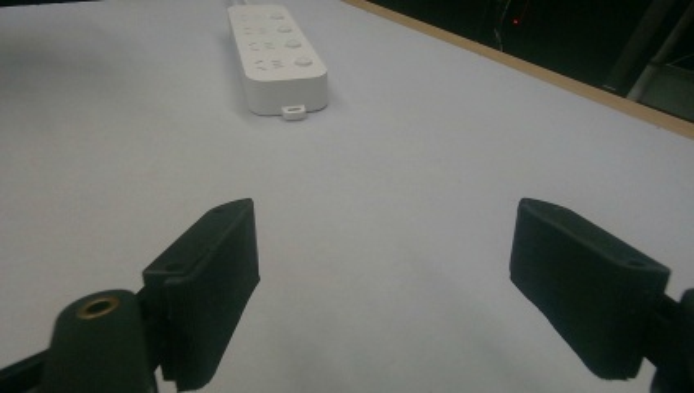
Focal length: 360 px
Does the strip at (277, 56) fall at a range of less than 20cm from the camera? Answer yes or no. -> No
What's the distance to the surface at (182, 266) from the camera position? Answer in centimetres. No need to be exact. Leave out the unit. -> 6
Where along the depth axis is the surface at (40, 302), counting from the camera? Answer in centimetres. No need to be exact. Leave out the unit. -> 16
which is nearer, the surface at (87, 239) or the surface at (640, 56) -> surface at (87, 239)
Based on this photo, what's the distance between the surface at (640, 56) and the strip at (277, 56)? Answer in centimetres. No need to be exact. Leave out the unit. -> 154
The surface at (40, 179) is less than 50cm from camera, true? Answer yes or no. -> Yes
